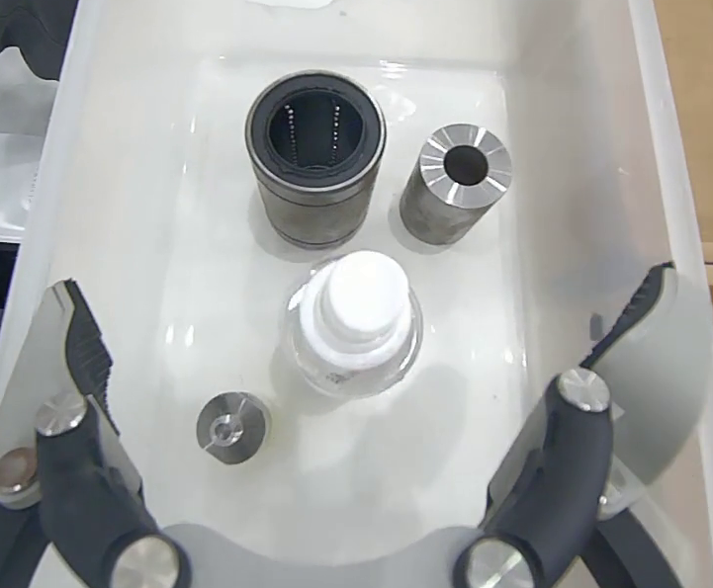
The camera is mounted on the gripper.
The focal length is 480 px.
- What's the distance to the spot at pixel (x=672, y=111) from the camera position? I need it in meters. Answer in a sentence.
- The z-distance from the camera to the spot at pixel (x=672, y=111) is 0.145 m.
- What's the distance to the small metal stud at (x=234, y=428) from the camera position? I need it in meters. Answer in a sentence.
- The z-distance from the camera to the small metal stud at (x=234, y=428) is 0.165 m.
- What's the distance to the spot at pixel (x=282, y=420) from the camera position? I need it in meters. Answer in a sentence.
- The z-distance from the camera to the spot at pixel (x=282, y=420) is 0.215 m.
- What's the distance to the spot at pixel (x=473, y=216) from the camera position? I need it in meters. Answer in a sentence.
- The z-distance from the camera to the spot at pixel (x=473, y=216) is 0.194 m.
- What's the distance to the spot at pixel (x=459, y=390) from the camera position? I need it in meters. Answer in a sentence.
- The z-distance from the camera to the spot at pixel (x=459, y=390) is 0.222 m.
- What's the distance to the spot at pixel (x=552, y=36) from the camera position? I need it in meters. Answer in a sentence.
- The z-distance from the camera to the spot at pixel (x=552, y=36) is 0.208 m.
